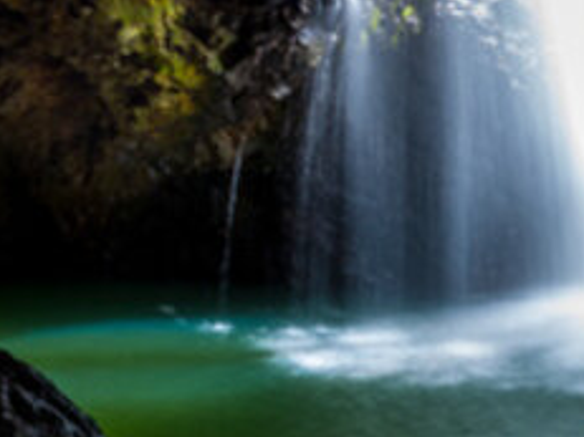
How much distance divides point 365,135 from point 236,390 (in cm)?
374

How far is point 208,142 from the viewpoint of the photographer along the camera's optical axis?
10.1m

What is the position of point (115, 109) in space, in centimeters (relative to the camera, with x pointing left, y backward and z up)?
(92, -993, 63)

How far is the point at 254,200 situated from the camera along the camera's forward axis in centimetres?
1070

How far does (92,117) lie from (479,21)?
2348 mm

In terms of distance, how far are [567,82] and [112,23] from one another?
282 cm

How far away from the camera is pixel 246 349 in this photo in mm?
8214

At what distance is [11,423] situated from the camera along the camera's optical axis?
9.65 feet

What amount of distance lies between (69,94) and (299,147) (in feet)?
4.27

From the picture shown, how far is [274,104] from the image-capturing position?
969 centimetres

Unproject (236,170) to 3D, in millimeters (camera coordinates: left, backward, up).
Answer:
(288, -10340, 299)

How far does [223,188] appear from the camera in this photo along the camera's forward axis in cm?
1058

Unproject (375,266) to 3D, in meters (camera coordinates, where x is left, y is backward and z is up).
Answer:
(-0.55, -10.73, -0.32)

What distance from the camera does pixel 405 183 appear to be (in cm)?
1053

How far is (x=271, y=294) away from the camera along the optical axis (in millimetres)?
10725

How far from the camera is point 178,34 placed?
9022 millimetres
